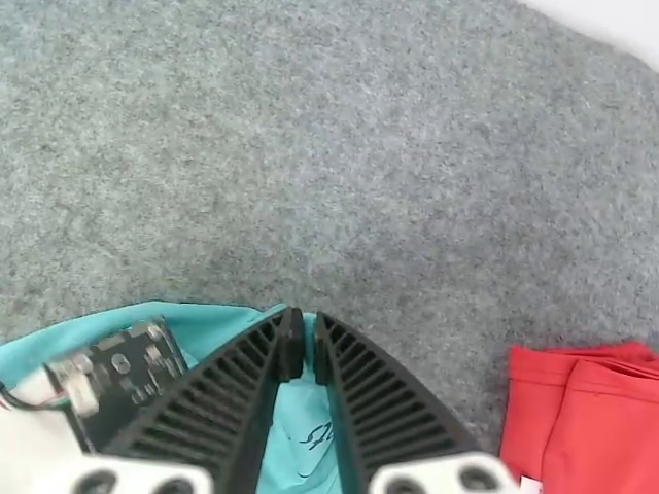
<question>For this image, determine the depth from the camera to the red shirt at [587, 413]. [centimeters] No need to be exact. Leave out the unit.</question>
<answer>26</answer>
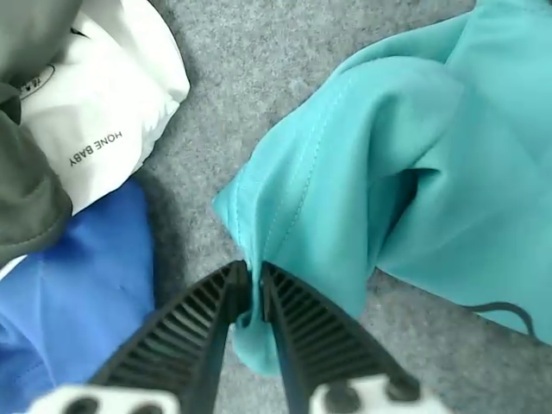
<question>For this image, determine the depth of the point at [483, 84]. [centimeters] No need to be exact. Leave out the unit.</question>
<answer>15</answer>
